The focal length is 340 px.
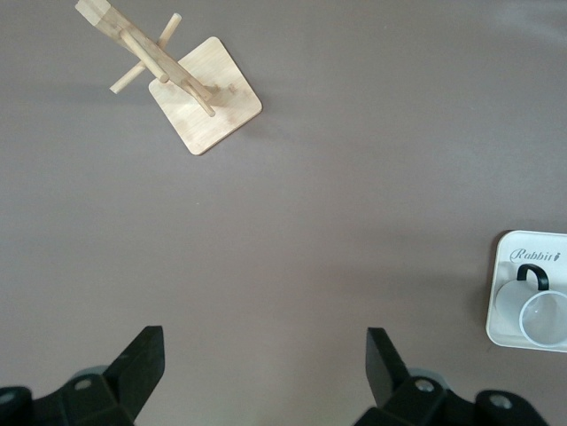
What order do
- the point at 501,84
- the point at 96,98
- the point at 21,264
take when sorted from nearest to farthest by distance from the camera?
the point at 501,84, the point at 96,98, the point at 21,264

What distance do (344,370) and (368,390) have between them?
6.2cm

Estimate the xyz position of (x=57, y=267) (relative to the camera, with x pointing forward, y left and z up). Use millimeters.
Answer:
(699, 470, -104)

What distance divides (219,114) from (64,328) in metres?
0.548

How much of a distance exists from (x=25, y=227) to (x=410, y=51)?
2.703ft

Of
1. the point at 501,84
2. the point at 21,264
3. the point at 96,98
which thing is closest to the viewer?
the point at 501,84

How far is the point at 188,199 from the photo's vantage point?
0.666 m

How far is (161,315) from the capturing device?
69.3 cm

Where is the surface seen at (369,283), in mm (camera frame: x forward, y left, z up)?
(656, -160, -127)

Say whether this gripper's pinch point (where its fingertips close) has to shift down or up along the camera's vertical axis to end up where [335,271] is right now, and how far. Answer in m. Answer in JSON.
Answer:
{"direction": "down", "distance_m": 0.042}

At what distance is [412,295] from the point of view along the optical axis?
65.3cm

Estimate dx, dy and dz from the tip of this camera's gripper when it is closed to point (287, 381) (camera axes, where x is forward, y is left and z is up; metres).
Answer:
(0.523, -0.013, -0.268)

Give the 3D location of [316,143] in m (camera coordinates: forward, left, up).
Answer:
(0.639, -0.056, 0.136)

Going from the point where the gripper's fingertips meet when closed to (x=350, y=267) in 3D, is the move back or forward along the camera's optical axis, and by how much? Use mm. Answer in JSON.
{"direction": "forward", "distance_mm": 492}

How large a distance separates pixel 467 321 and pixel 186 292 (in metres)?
0.548

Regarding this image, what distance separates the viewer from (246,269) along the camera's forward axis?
2.202 ft

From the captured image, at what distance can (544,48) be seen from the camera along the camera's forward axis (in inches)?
23.31

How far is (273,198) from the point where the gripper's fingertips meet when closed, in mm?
500

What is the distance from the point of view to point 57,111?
0.668 m

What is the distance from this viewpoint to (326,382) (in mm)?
681

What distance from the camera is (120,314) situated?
2.293ft

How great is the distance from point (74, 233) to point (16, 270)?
6.04 inches

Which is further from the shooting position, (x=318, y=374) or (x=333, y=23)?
(x=318, y=374)

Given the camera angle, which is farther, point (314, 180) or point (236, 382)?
point (236, 382)

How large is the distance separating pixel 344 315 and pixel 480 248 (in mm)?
285

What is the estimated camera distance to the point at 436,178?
629 mm

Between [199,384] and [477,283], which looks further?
[199,384]
